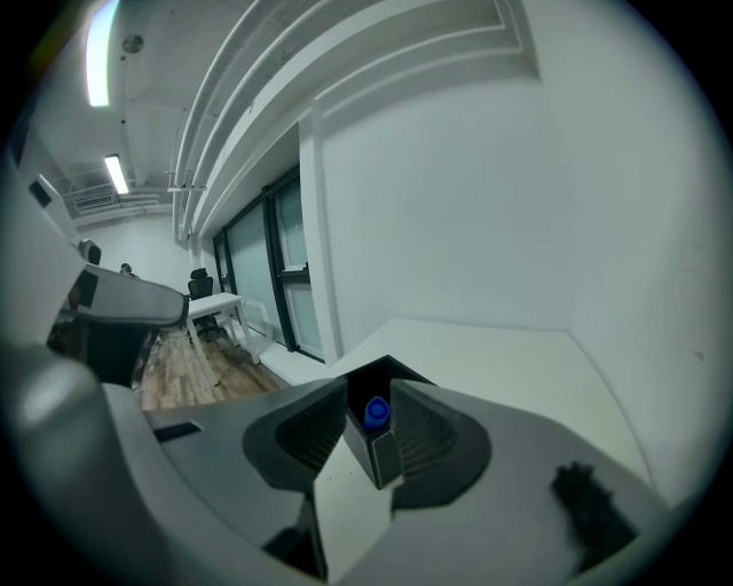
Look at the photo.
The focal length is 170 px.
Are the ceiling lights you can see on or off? On
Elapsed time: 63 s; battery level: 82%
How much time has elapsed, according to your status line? The elapsed time is 63 s.
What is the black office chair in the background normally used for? Sitting on
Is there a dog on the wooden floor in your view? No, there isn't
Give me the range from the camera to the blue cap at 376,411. That's 13.3 cm.
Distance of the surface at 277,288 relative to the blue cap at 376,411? My estimate is 164.0 cm.
